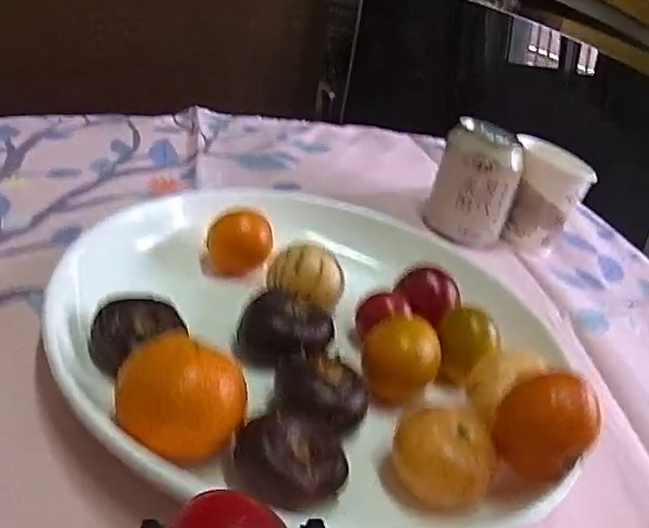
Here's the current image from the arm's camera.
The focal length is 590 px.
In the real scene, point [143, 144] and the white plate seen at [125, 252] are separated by 213 millimetres, point to point.
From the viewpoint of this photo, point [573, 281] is 460 millimetres away.
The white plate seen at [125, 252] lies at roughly 290 millimetres from the camera.
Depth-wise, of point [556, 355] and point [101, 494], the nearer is point [101, 494].
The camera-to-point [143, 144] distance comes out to 474 millimetres.
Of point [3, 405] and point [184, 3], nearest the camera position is point [3, 405].
